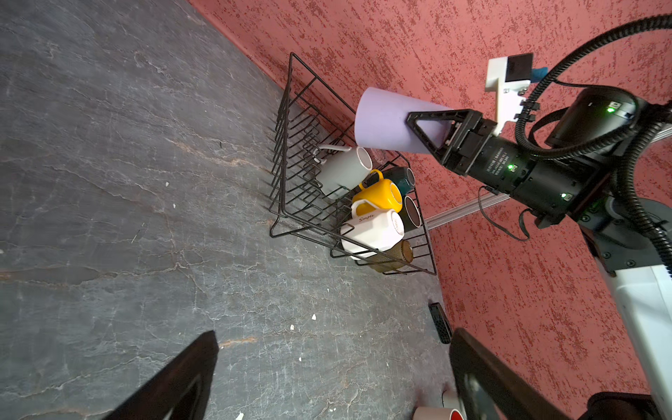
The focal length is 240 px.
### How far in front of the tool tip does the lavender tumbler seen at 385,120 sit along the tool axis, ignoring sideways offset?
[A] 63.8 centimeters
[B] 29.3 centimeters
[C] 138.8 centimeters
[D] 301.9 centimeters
B

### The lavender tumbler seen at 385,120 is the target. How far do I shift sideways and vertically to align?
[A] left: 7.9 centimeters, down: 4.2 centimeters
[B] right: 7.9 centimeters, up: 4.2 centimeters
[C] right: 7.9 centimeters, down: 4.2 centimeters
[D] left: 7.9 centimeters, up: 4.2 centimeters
B

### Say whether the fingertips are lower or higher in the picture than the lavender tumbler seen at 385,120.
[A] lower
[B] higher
A

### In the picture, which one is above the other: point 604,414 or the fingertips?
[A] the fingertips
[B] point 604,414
A

